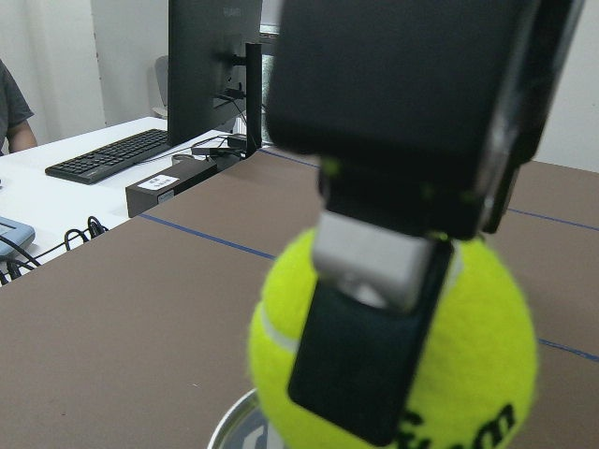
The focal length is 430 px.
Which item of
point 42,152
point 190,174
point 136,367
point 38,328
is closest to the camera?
point 136,367

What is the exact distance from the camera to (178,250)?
24.67 inches

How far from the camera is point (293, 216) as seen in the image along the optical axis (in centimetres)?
75.2

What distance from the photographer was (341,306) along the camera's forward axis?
76 mm

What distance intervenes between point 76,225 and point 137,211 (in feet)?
0.38

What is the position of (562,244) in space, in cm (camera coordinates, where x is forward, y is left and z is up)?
(73.8, -44.8, -3.1)

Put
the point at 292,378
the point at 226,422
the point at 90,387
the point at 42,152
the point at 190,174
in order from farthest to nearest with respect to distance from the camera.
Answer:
the point at 42,152
the point at 190,174
the point at 90,387
the point at 226,422
the point at 292,378

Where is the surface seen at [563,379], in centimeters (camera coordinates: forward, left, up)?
(46.1, -28.1, -16.3)

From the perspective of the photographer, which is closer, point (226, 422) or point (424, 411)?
point (424, 411)

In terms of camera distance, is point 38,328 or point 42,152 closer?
point 38,328

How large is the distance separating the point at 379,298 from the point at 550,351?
1.723ft

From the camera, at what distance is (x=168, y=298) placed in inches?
20.82

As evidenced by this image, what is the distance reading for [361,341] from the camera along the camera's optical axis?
7.5cm

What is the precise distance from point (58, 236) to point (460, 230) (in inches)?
34.88

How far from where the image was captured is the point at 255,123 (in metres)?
1.14

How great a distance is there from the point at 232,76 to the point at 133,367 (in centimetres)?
86.7

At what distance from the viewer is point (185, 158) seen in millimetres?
1118

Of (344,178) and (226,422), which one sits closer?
(344,178)

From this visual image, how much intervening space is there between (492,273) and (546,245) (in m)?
0.75

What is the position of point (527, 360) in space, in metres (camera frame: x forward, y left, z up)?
(0.087, -0.046, -0.027)

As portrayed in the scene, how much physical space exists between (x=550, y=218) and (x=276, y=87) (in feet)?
2.97

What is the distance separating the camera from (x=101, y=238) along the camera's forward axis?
63.9 centimetres

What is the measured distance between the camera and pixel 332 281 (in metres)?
0.08
